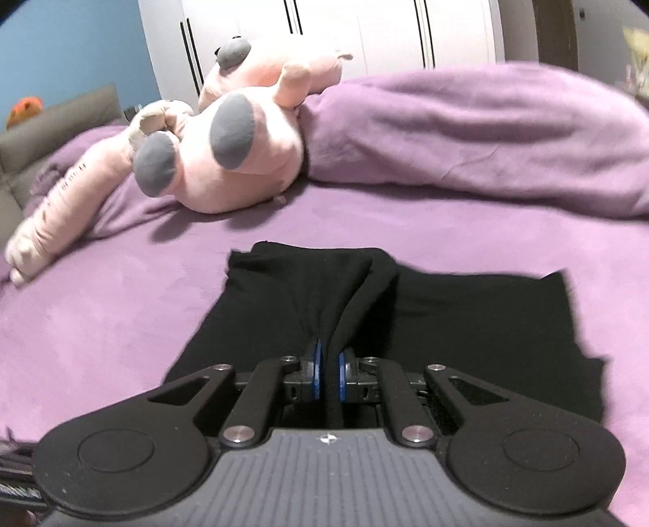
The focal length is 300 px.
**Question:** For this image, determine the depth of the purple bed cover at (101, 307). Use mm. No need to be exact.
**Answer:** 340

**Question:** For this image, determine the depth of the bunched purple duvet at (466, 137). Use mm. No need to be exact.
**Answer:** 338

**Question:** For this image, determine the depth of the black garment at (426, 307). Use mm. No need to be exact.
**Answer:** 227

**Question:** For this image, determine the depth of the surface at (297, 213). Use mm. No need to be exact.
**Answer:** 424

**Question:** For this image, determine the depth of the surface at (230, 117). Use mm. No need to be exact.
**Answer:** 343

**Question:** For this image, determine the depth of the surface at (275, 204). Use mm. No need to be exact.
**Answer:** 460

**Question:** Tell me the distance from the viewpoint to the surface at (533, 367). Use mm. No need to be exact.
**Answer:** 145

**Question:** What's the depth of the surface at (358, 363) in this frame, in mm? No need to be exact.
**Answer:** 109

